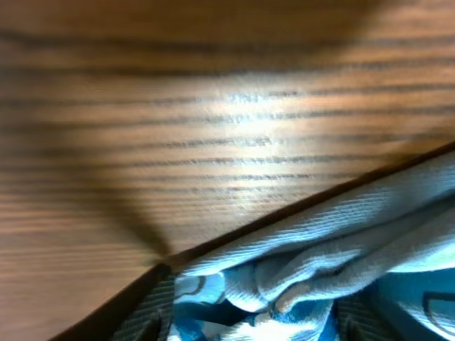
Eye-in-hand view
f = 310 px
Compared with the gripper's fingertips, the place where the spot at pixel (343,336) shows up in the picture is lower.
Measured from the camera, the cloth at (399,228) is 0.08 m away.
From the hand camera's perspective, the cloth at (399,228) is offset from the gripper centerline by 0.03 m up.
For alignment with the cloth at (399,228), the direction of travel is right.
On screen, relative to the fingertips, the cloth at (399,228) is higher.
